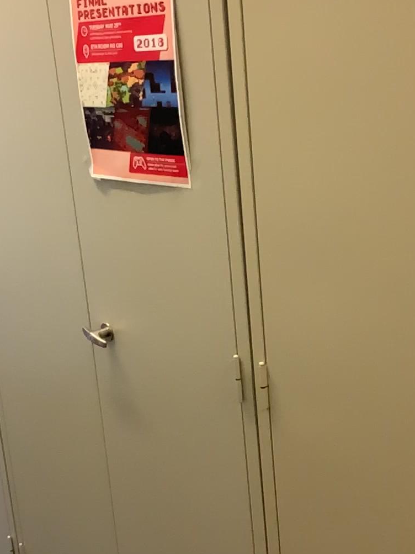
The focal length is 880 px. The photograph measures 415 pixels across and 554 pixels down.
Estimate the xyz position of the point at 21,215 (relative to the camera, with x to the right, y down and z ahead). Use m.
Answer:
(-0.43, -0.14, 2.04)

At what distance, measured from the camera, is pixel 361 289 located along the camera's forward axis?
1349 mm

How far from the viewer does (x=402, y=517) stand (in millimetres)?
1408

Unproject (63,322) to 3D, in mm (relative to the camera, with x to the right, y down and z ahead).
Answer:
(-332, 105, 2028)

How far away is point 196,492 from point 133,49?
2.92ft

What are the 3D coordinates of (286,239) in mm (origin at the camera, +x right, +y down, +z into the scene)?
(128, -60, 1433)

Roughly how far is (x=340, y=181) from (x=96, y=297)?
0.75m

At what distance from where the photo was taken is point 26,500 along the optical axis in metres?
2.41

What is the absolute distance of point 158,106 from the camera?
62.1 inches

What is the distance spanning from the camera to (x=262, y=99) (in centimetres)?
139

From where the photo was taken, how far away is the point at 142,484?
1.96m

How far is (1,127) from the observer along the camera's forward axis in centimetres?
201

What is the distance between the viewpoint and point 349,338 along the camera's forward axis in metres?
1.39

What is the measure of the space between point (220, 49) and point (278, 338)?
493 mm

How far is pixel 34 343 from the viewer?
7.07 feet
